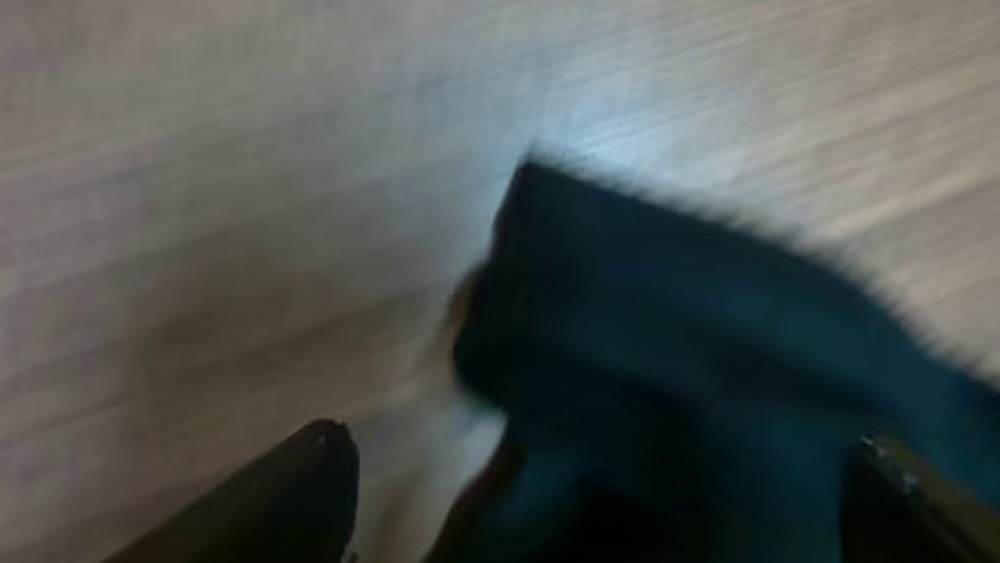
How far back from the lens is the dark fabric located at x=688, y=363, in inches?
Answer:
Roughly 6.0 inches from the viewpoint.
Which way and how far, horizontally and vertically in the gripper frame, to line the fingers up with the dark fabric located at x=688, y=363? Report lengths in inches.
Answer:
It's 0.7 inches right and 1.0 inches down in the gripper's frame.
